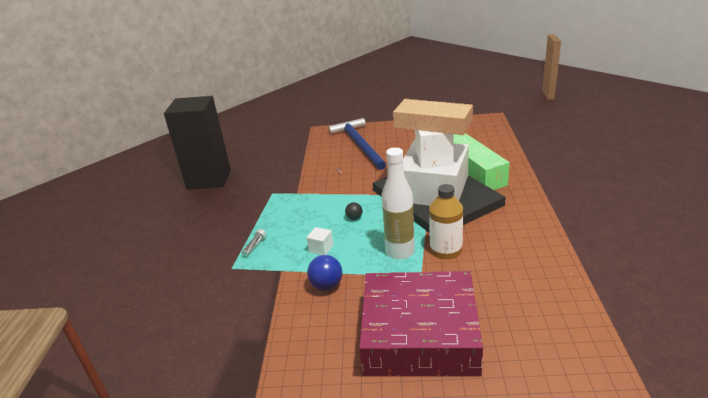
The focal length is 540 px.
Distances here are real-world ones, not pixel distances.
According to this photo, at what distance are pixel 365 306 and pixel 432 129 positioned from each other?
43.1 centimetres

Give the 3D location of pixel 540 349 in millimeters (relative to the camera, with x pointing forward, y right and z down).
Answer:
(874, 300, 243)

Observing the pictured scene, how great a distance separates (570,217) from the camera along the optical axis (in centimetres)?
260.0

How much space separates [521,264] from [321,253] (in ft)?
1.31

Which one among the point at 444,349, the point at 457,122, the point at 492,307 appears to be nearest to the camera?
the point at 444,349

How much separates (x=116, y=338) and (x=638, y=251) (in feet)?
7.31

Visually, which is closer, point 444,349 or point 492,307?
point 444,349

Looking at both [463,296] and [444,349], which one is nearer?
[444,349]

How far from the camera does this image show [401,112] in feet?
3.77

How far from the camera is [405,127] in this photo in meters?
1.17

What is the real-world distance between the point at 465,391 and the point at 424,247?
14.05 inches

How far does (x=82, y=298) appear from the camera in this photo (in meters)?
2.42

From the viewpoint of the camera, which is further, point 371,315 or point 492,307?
point 492,307

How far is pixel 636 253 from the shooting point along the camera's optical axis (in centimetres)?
233.9

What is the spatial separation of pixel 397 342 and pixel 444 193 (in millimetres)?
317

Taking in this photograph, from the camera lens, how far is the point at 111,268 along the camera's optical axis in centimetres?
258.7

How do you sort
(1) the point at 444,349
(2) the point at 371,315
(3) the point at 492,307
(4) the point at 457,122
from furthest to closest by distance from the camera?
(4) the point at 457,122
(3) the point at 492,307
(2) the point at 371,315
(1) the point at 444,349

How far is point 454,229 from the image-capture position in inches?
41.12

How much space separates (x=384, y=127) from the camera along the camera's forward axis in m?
1.62

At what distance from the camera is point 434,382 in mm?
838

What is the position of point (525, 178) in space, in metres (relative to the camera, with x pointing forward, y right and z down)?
(1.308, 0.415, -0.049)

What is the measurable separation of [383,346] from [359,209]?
1.418ft

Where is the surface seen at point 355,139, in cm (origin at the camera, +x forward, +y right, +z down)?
(152.5, 0.6, -16.8)
